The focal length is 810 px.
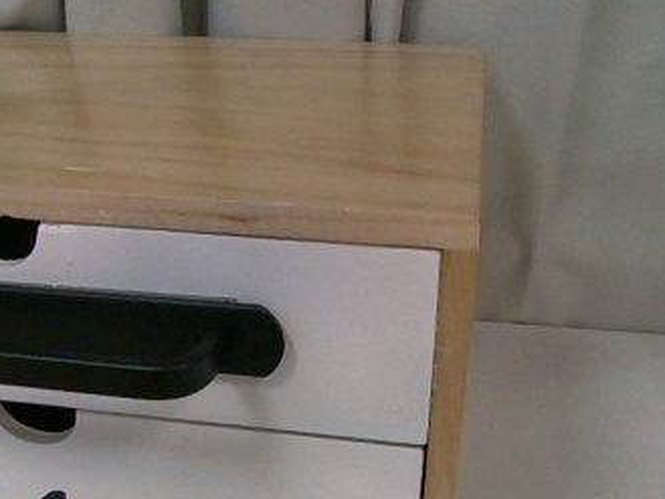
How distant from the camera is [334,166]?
0.295m

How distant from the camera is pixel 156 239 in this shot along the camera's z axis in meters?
0.275

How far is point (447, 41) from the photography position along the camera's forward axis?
1.671 ft

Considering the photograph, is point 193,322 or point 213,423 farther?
point 213,423

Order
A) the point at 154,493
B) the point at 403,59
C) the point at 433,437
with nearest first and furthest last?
1. the point at 433,437
2. the point at 154,493
3. the point at 403,59

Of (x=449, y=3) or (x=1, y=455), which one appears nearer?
(x=1, y=455)

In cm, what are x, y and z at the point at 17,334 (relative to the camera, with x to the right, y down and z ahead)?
(-11.2, 3.0, 28.3)

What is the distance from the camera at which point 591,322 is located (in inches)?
23.65

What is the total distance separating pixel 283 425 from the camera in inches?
11.77

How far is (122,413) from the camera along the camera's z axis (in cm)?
31.3

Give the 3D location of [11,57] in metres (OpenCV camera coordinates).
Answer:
(-0.185, -0.110, 0.470)

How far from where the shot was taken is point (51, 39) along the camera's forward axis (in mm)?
513

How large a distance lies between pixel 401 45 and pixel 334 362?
0.888 ft

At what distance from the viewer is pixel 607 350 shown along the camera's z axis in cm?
57.6

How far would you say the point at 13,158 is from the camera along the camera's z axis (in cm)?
30.4

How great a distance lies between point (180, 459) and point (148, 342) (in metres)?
0.067

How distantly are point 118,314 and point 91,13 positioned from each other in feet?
1.021

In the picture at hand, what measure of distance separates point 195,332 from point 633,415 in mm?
341

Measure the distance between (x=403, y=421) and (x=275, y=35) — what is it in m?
0.309

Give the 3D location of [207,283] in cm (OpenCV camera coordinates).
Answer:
(-4.3, 1.2, 27.8)

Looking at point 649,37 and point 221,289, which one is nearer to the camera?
point 221,289

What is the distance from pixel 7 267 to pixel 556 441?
33.9 cm

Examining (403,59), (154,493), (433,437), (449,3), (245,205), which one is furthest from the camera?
(449,3)
